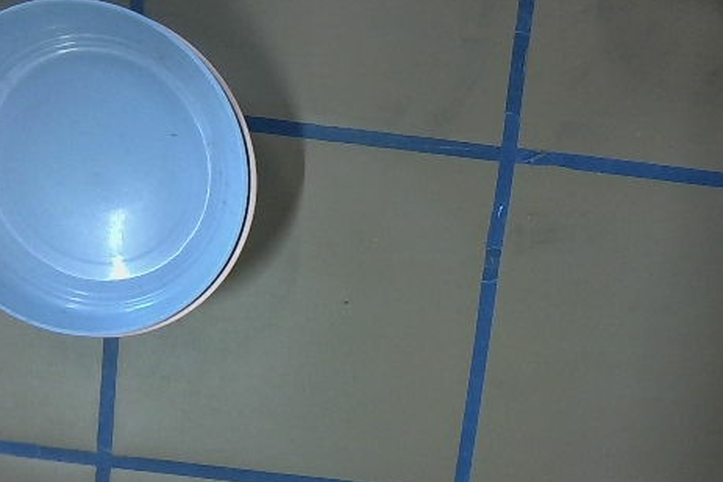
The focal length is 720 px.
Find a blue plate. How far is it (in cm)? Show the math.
Position in the image: (88, 181)
Endpoints: (85, 0), (85, 334)
Span in the image = 334 − 0 = 334 px
Actual span ≈ 20.2 cm
Distance = focal length × actual span / span in the image = 720 × 20.2 / 334 = 43.5 cm
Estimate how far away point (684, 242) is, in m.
0.477
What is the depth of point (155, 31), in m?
0.421
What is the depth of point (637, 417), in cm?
49.4
